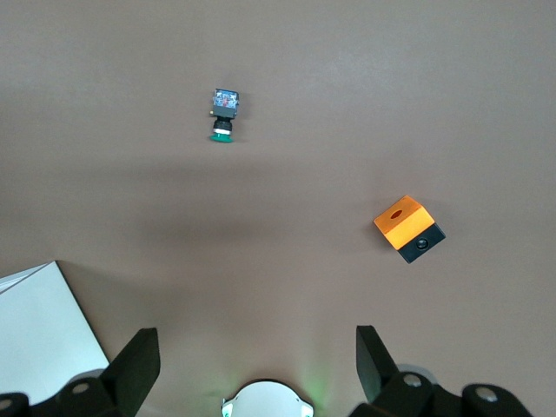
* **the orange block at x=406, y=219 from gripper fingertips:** 39.7 cm
